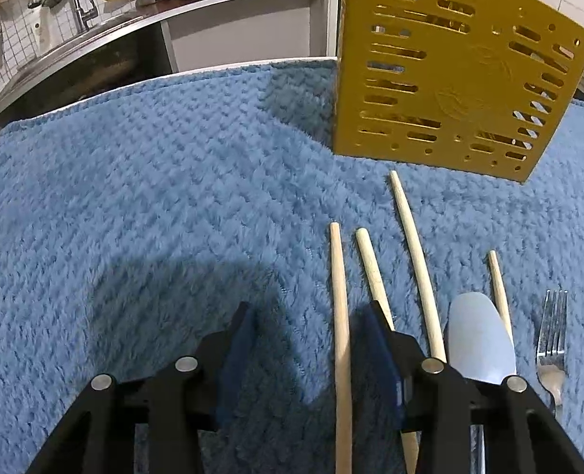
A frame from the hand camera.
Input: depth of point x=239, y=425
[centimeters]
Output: 9.7 cm or so.
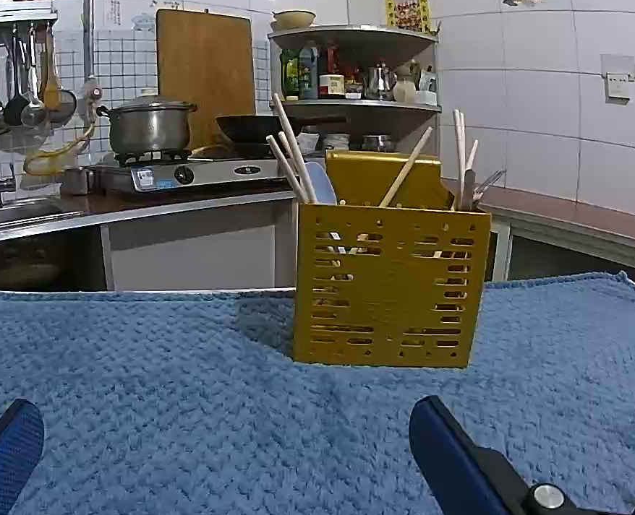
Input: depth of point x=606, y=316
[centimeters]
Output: 47.7 cm or so.
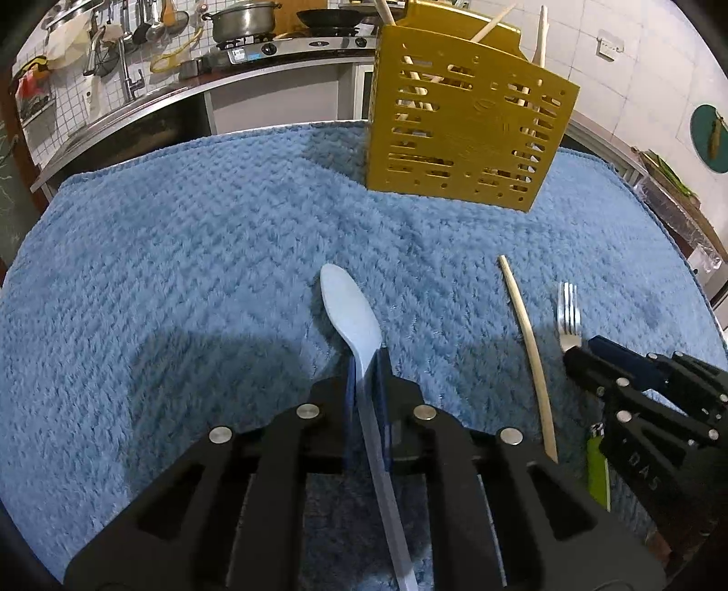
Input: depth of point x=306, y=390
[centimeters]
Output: 11.6 cm or so.
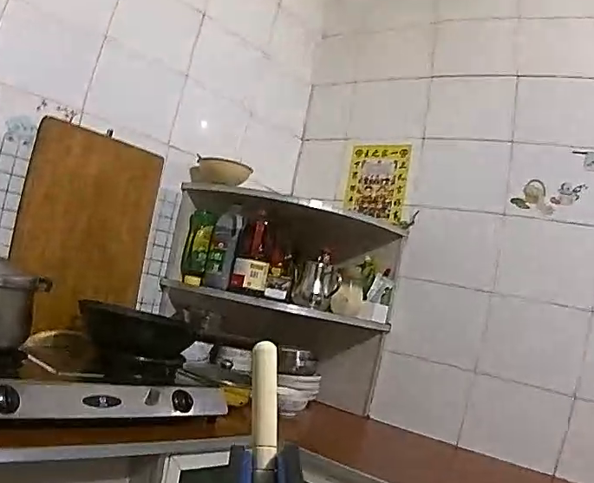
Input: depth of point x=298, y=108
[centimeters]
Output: 214.7 cm or so.
